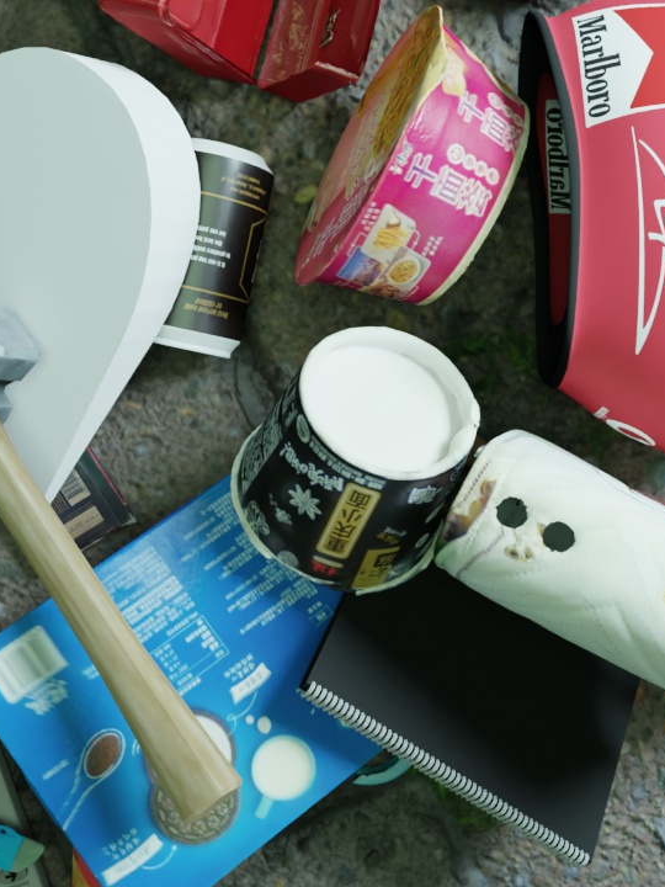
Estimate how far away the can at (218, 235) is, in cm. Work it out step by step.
Endpoints: (235, 145), (195, 352)
Actual size ≈ 13.5 cm
Size in the image = √((235 − 195)² + (352 − 145)²) = 211 px
Focal length ≈ 1130 px
Distance = focal length × actual size ÷ size in the image = 1130 × 13.5 ÷ 211 = 72.3 cm
